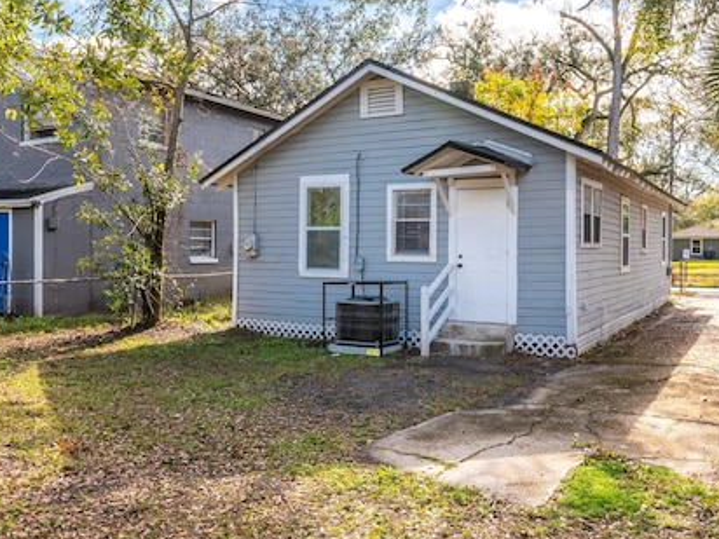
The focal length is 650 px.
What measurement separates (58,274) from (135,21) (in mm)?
8162

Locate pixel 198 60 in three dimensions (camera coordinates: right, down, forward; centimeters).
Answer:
(-283, -369, 1141)

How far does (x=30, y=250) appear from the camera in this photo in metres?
13.6

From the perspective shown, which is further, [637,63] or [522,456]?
[637,63]

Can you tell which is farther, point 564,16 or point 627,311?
point 564,16

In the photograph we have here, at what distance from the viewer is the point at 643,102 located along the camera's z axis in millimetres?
25542

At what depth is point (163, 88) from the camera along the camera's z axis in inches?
538

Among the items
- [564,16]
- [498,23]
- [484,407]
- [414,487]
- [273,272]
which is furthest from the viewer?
[498,23]

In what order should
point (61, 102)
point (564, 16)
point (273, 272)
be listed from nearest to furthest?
point (61, 102)
point (273, 272)
point (564, 16)

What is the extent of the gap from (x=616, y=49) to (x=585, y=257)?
53.6ft

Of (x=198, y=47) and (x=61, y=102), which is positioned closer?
(x=61, y=102)

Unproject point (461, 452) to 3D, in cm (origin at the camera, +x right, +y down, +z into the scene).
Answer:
(78, 138, 499)

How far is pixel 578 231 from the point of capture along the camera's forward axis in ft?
29.8

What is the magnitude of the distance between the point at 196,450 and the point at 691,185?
3273cm

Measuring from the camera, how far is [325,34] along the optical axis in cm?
2669

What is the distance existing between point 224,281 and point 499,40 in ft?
58.6

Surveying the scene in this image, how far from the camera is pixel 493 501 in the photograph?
13.2 ft

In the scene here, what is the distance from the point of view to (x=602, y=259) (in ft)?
34.2

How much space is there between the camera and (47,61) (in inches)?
310

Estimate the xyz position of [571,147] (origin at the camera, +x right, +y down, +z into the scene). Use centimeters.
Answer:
(284, -163, 848)

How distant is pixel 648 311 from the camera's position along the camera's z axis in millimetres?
14554

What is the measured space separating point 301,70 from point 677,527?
25.9 m

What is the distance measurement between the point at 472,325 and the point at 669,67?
17828 mm
